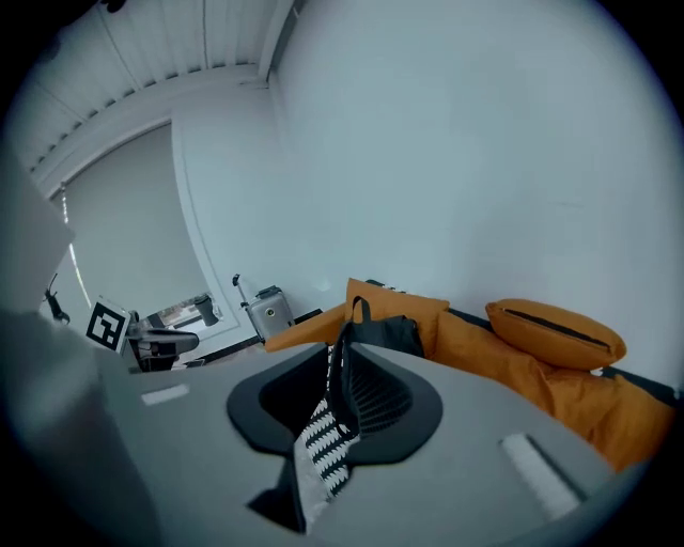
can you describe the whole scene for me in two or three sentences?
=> it's a wide fisheye view of a room with pale walls and a ribbed ceiling, seen from above a grey gripper with black fingers. orange cushioned seating runs along the wall with a black bag near it. further back there's a small silver-grey suitcase, and on the left a white panel with a black square marker.
Which of the backpack @ (390, 333) or the surface at (269, 265) is the shorter distance from the camera?
=> The backpack @ (390, 333).
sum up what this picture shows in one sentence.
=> a fisheye view over a gripper with black fingers, facing a black bag and orange cushions in a pale-walled room.
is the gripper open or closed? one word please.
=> closed
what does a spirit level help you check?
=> whether a surface is level or plumb
I want to know how far the surface at (269, 265) is from the backpack @ (390, 333). No need to be exact.
=> 1373 mm.
Which of the surface at (423, 131) and the surface at (269, 198) is the camera farther from?
=> The surface at (269, 198).
